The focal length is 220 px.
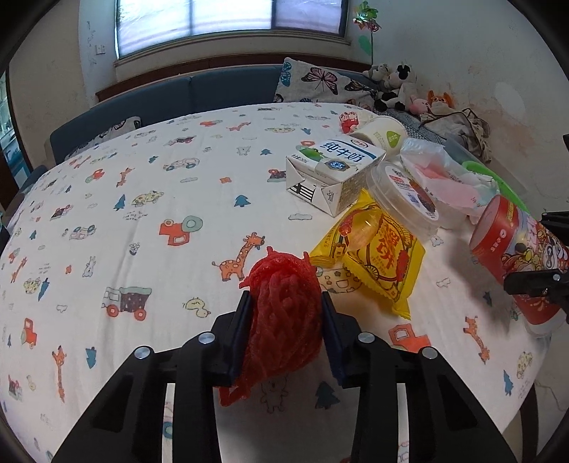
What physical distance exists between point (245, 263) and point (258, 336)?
0.268ft

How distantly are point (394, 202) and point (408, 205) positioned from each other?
0.49 inches

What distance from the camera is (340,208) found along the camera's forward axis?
0.199m

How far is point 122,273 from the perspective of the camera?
0.510 ft

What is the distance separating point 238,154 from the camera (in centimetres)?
27.9

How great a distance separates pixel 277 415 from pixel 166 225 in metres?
0.187

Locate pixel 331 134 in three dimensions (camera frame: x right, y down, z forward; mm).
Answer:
(82, -185, 339)

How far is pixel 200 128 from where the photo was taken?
349 mm

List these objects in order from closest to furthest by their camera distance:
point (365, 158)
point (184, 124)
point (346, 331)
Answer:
point (346, 331) → point (365, 158) → point (184, 124)

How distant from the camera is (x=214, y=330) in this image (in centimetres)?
8.7

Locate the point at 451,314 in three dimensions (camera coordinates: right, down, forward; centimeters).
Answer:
(14.5, 6.2, 14.0)

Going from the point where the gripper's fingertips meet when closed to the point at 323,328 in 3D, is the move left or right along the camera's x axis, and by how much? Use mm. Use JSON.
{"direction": "right", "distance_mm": 19}

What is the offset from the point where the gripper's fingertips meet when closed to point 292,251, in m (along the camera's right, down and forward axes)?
(0.007, -0.027, 0.046)

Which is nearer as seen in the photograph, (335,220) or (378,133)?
(335,220)

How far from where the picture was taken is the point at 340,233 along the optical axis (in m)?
0.146

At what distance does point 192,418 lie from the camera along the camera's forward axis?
0.134ft

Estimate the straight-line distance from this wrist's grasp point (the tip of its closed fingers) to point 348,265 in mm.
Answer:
44

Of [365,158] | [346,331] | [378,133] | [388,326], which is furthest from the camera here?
[378,133]

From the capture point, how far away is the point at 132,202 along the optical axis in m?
0.216

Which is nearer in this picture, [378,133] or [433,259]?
[433,259]

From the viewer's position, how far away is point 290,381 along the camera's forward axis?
115 millimetres

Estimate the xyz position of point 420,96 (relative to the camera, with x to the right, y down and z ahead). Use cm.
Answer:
(81.8, -87.3, 90.3)

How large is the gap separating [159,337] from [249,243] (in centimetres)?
10.4

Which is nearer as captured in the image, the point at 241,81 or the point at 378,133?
the point at 378,133

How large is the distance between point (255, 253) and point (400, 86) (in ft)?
4.642

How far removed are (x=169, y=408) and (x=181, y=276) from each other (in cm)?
10.1

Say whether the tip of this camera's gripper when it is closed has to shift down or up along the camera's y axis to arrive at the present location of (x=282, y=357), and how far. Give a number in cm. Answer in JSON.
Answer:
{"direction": "down", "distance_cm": 2.0}
